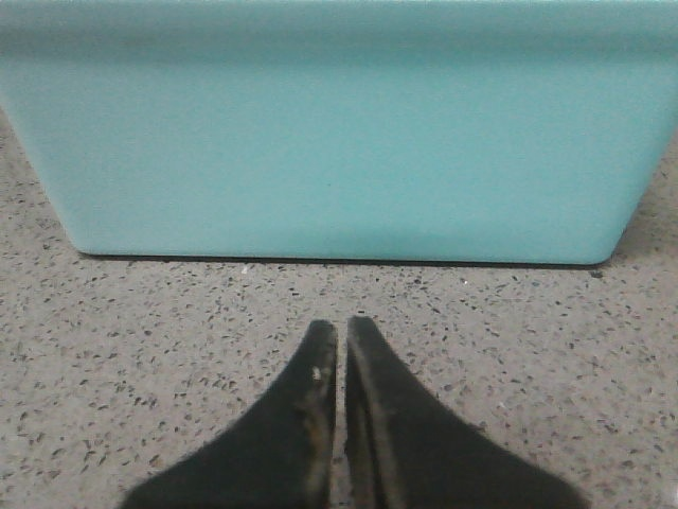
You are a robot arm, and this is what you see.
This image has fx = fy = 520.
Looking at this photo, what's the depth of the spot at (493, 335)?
approximately 18.7 cm
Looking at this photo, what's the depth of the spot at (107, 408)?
approximately 16.0 cm
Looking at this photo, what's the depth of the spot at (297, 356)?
approximately 9.3 cm
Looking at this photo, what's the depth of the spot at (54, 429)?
approximately 15.3 cm
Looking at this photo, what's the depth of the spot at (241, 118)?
approximately 17.4 cm
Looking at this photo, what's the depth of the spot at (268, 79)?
approximately 16.5 cm
